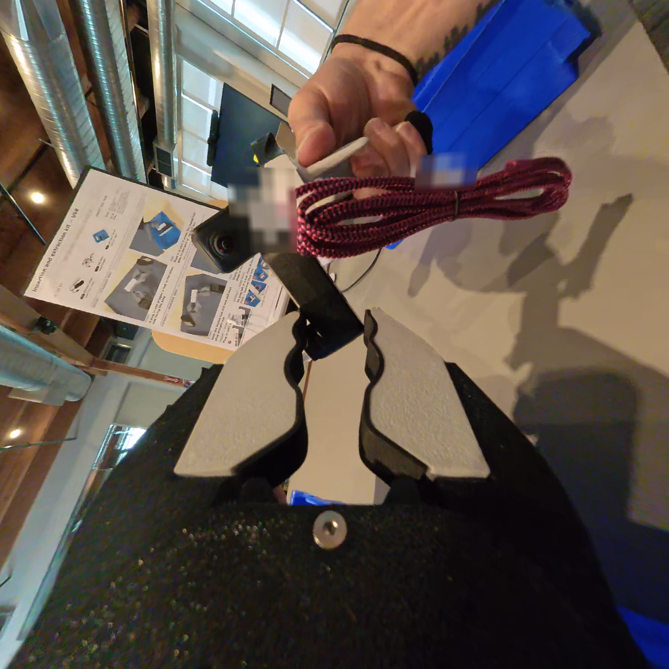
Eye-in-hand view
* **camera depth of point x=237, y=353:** 97 millimeters
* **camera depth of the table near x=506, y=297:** 250 millimeters
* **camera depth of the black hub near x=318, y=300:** 126 millimeters
